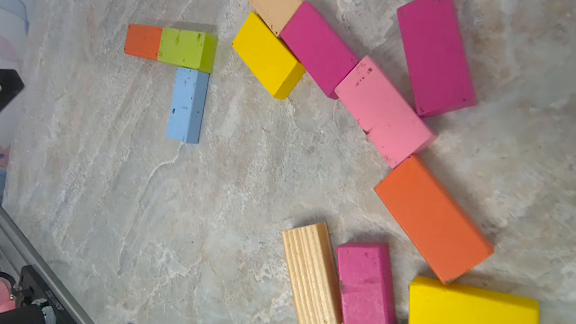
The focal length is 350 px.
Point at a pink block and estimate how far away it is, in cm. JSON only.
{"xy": [428, 17], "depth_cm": 19.4}
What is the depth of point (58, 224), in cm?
45.8
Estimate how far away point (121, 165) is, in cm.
38.2
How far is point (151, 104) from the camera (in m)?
0.358
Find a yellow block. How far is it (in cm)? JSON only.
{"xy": [493, 322], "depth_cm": 16.9}
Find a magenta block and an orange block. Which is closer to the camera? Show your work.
Magenta block: pixel (362, 259), depth ~ 20.9 cm
Orange block: pixel (445, 235), depth ~ 18.3 cm
Compare the depths: 18.3 < 20.9
Closer to the camera: orange block
